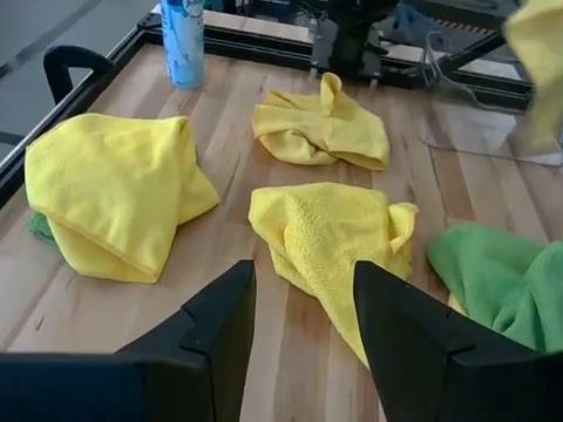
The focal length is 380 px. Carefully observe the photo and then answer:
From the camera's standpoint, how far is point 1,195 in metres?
0.40

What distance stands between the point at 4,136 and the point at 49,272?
69.31 inches

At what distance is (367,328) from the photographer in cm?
9.4

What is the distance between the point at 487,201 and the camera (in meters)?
0.51

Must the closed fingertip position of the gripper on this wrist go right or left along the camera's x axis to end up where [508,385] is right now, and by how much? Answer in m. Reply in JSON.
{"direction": "right", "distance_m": 0.021}

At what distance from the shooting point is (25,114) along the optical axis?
1.84 metres

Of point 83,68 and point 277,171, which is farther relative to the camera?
point 83,68

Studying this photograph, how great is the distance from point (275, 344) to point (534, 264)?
0.24 meters

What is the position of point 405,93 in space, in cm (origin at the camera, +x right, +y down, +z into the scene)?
(22.0, -21.0, 68.0)

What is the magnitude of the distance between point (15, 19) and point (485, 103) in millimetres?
3011

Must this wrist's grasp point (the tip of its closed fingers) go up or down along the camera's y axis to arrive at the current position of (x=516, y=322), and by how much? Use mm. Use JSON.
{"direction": "down", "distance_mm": 78}

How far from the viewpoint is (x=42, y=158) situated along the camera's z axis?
35.5 centimetres

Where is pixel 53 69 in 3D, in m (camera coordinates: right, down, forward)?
(-0.347, -0.215, 0.568)

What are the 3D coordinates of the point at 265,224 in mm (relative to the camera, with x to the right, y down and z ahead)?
(-16, 14, 382)

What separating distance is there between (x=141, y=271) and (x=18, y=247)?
0.434ft

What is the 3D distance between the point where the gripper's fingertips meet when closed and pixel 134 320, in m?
0.28

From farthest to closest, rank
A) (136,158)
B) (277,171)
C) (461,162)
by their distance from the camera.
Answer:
(461,162) > (277,171) > (136,158)

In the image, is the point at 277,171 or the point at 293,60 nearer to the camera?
the point at 277,171

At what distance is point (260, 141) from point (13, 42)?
2.58m

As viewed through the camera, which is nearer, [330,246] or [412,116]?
[330,246]

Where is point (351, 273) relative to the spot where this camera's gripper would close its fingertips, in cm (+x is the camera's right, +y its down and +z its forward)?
(5.4, 3.6, 23.1)

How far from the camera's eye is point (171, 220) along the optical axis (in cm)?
37.8

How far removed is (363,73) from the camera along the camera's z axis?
0.66 m

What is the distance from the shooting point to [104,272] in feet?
1.15

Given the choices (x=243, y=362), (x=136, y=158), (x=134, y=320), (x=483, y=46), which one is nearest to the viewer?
(x=243, y=362)

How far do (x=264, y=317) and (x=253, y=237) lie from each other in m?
0.10

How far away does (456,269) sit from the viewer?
0.39 m
